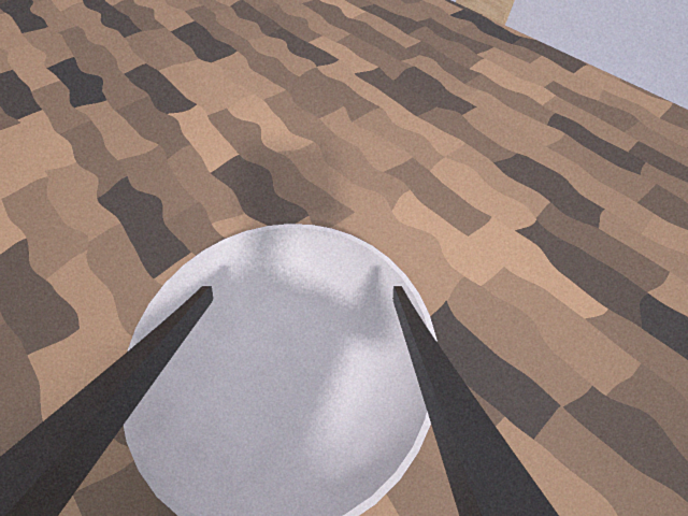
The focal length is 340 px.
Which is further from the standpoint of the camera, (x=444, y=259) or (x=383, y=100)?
(x=383, y=100)

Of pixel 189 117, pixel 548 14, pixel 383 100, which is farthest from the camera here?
pixel 548 14

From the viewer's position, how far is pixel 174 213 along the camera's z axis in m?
0.259

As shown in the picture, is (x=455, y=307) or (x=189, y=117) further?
(x=189, y=117)

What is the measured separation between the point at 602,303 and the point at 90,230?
0.361m

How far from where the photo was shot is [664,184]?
0.292 metres

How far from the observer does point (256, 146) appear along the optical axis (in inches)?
11.85

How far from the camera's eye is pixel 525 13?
201.9cm

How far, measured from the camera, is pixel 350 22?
42.7 cm

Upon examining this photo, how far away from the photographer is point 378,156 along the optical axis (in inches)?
11.78

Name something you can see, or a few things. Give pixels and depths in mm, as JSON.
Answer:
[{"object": "bowl", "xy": [282, 380], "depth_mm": 194}]

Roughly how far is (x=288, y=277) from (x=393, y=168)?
13.9cm

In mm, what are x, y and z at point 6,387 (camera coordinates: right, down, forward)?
(-188, 72, 191)

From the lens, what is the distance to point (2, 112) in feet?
1.034

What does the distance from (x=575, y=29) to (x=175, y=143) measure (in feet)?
8.154

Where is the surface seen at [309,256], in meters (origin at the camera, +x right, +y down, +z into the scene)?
(-0.022, -0.001, 0.218)

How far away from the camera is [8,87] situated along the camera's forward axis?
33.5 centimetres

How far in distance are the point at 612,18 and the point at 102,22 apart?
8.881 ft
